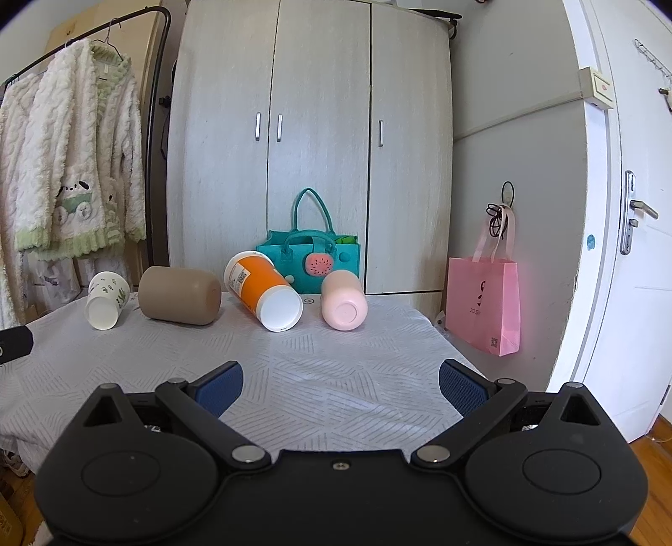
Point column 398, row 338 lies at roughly 15.8 in from the camera.
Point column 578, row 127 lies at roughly 19.8 in from the camera.
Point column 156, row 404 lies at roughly 2.9 in from the camera.
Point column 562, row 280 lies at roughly 24.7 in from the camera.
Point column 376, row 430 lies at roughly 9.0 in from the camera.
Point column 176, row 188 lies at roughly 36.0 in from the camera.
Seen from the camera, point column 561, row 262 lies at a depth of 24.8 in.
